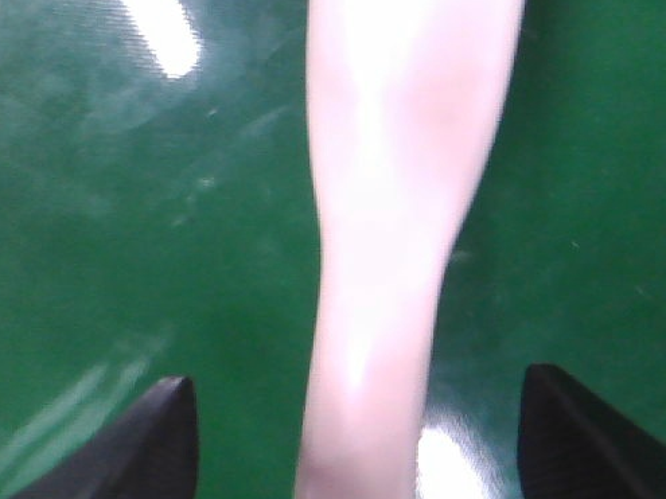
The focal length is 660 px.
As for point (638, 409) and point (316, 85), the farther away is point (638, 409).
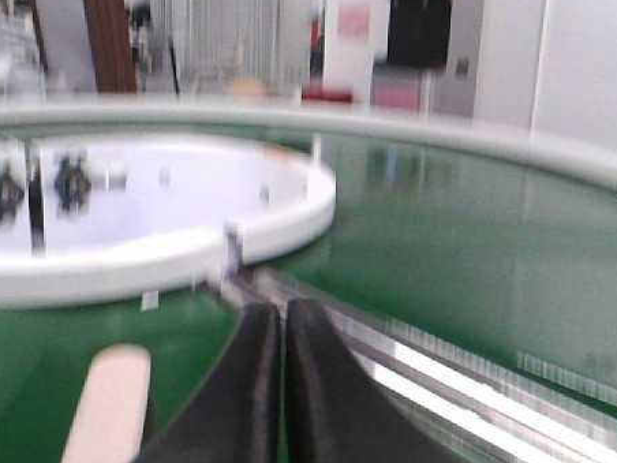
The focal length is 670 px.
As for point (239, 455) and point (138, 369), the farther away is point (138, 369).
